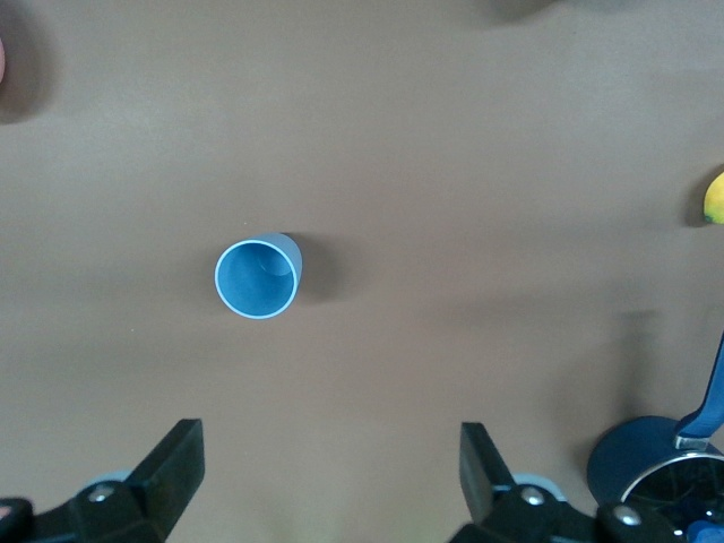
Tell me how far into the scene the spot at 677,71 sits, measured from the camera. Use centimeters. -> The spot at 677,71 sits about 45.8 centimeters away.
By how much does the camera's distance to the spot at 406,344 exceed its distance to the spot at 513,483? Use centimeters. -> Just about 43.3 centimeters.
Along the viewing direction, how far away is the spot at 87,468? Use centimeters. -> 60.4 centimeters.
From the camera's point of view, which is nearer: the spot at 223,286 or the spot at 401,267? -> The spot at 223,286 sits closer.
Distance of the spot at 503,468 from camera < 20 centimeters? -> yes
